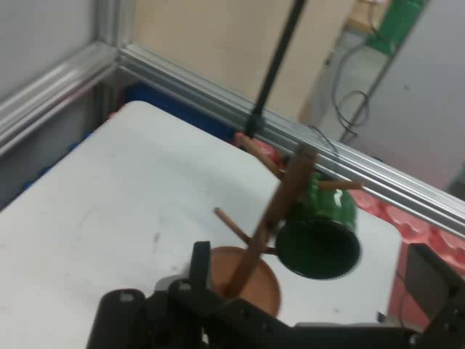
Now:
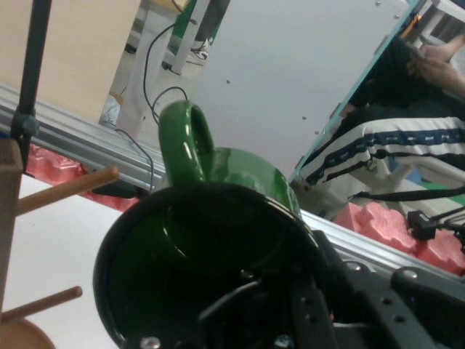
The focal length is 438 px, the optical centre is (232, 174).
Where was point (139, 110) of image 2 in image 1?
[324, 110]
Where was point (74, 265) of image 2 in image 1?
hidden
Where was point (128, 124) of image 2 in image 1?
[313, 121]
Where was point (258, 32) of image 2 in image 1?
[439, 46]
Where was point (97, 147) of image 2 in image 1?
[296, 139]
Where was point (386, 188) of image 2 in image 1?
out of view
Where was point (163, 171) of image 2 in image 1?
[346, 162]
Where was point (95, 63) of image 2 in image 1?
[300, 75]
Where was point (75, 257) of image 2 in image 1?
hidden
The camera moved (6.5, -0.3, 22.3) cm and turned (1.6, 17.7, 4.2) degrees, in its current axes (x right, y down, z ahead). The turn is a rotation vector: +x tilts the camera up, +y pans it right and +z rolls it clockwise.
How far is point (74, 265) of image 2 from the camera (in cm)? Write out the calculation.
In image 1: hidden, so can't triangulate
Estimated depth ~ 55.8 cm
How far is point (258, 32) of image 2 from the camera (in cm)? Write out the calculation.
In image 1: (439, 46)
Lens distortion: small
Corrected for the turn = (439, 46) rotated by (-1.6, -17.7, -4.2) degrees = (281, 61)
Shift in y = 61 - 32 = 29 px
Pixels from centre = 61 - 174 = -113 px
Depth = (focal length * move down - pixels from centre * move ahead) / shift = (438 * (-0.3) - (-113) * 22.3) / 29 = (-131.4 - (-2519.9)) / 29 = 2388.5 / 29 = 82.4 cm
